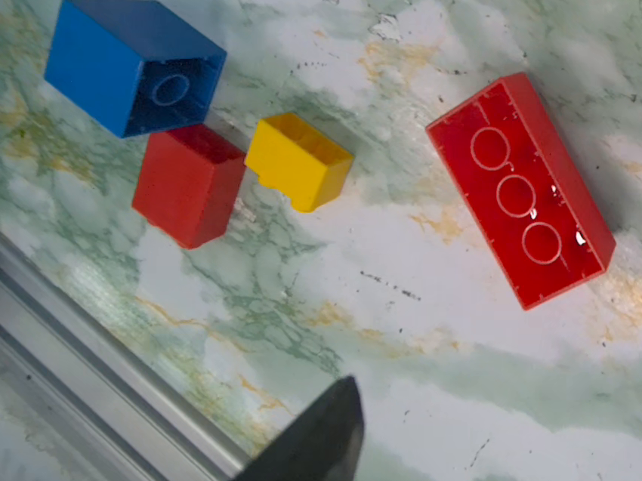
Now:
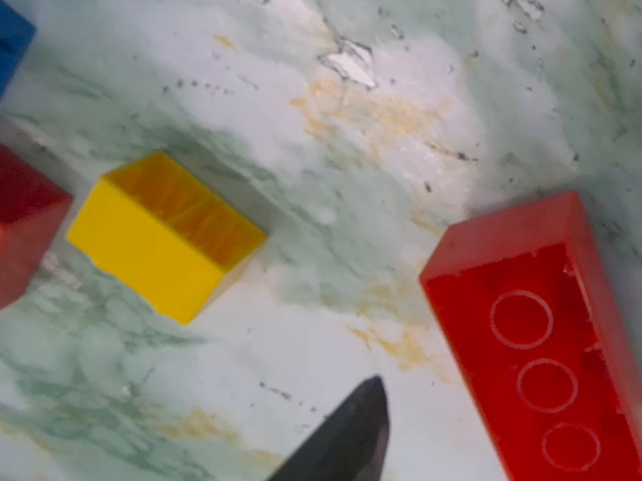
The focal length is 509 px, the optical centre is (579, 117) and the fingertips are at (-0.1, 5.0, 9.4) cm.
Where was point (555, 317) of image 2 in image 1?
[510, 141]
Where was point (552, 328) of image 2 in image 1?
[510, 150]
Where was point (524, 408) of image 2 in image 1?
[504, 216]
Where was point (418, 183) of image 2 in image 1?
[434, 98]
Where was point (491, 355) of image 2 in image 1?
[477, 178]
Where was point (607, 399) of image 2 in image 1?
[553, 195]
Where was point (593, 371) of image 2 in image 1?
[541, 176]
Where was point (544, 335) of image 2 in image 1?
[506, 156]
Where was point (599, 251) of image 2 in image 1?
[549, 114]
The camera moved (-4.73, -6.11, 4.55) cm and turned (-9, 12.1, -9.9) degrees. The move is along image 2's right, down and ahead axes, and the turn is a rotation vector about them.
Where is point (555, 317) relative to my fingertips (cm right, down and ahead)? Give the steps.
Same point in image 1: (510, 141)
Lens distortion: small
Corrected for the turn = (510, 141) rotated by (9, -12.1, 9.9) degrees = (399, 37)
Disparity in y = 37 − 317 = -280 px
Pixels from centre = 37 − 117 = -80 px
Depth = (focal length × move down − pixels from centre × move ahead) ÷ disparity = (509 × (-6.11) − (-80) × 4.55) ÷ (-280) = (-3109.99 − (-364)) ÷ (-280) = -2745.99 ÷ (-280) = 9.8 cm
Right of the camera ≈ -0.5 cm
Down from the camera ≈ 3.6 cm
Offset = (right, down, depth) − fingertips = (-0.5, 3.6, 9.8) − (-0.1, 5.0, 9.4) = (-0.4, -1.4, 0.4) cm
Between the fingers? maybe
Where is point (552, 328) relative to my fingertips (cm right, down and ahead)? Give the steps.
Same point in image 1: (510, 150)
Lens distortion: small
Corrected for the turn = (510, 150) rotated by (9, -12.1, 9.9) degrees = (397, 47)
Disparity in y = 47 − 328 = -281 px
Pixels from centre = 47 − 117 = -70 px
Depth = (focal length × move down − pixels from centre × move ahead) ÷ disparity = (509 × (-6.11) − (-70) × 4.55) ÷ (-281) = (-3109.99 − (-318.5)) ÷ (-281) = -2791.49 ÷ (-281) = 9.9 cm
Right of the camera ≈ -0.5 cm
Down from the camera ≈ 3.9 cm
Offset = (right, down, depth) − fingertips = (-0.5, 3.9, 9.9) − (-0.1, 5.0, 9.4) = (-0.4, -1.1, 0.5) cm
Between the fingers? maybe
